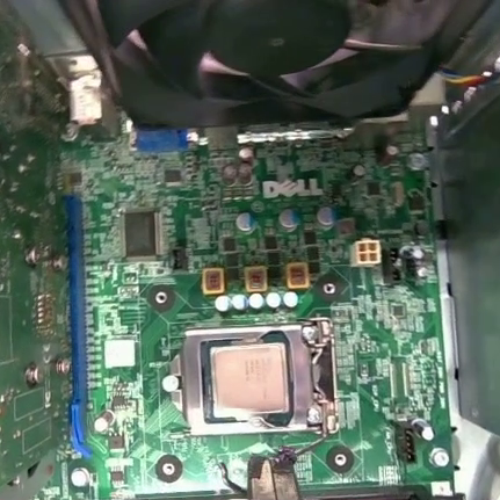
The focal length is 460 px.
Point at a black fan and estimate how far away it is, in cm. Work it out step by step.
Location: (196, 63)
Endpoints: (101, 63), (436, 63)
Apparent size = 436 - 101 = 335 px
Real size ≈ 9.3 cm
Distance from the camera = focal length * real size / apparent size = 460 * 9.3 / 335 = 12.8 cm
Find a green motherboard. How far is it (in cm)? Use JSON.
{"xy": [276, 231], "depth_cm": 20.7}
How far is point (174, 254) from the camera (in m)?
0.201
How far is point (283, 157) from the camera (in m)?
0.210
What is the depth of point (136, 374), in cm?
20.4
